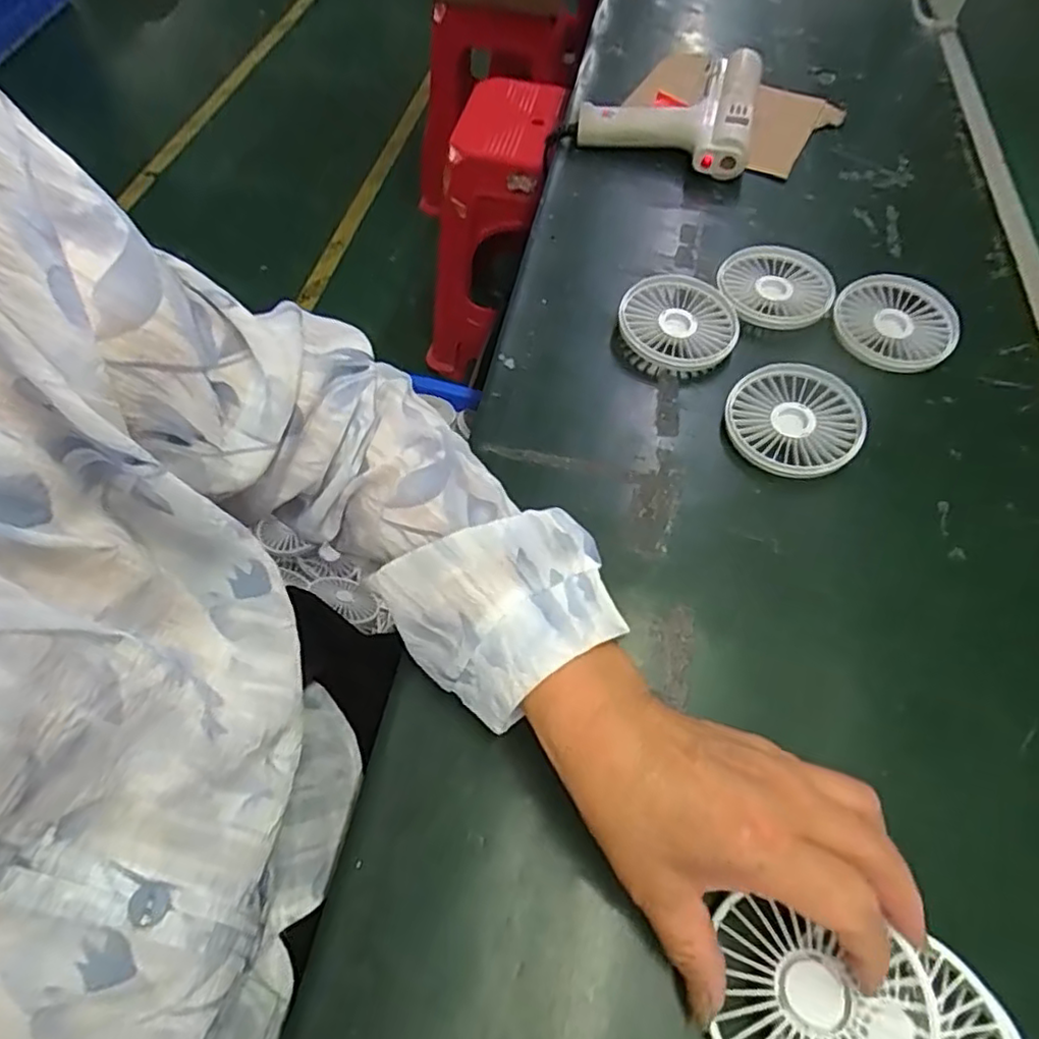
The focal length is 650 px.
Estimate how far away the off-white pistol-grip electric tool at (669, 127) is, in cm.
66.3
